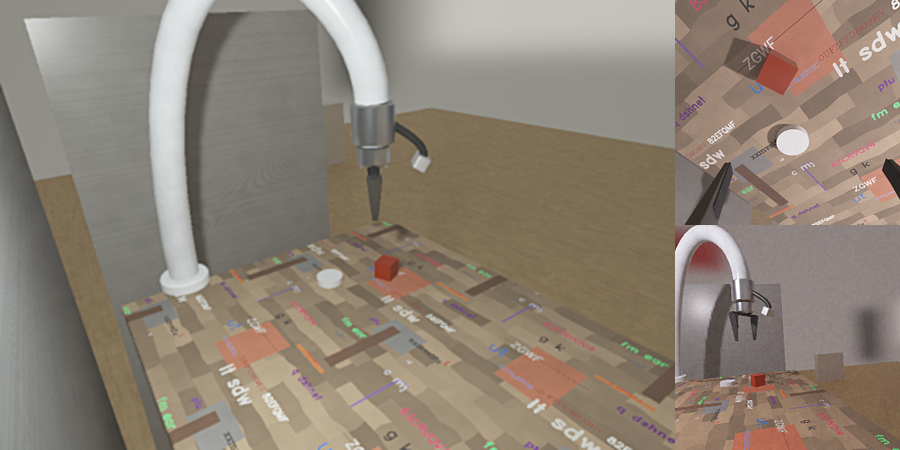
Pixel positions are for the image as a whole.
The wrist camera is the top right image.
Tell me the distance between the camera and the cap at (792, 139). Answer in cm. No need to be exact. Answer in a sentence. Seen from the camera, the cap at (792, 139) lies at a depth of 25 centimetres.
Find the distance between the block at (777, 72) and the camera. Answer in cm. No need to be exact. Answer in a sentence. The camera sees the block at (777, 72) at a depth of 18 centimetres.
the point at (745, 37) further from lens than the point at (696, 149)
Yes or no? no
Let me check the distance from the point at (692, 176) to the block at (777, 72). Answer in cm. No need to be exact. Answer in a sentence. The estimated distance from the block at (777, 72) to the point at (692, 176) is 59 centimetres.
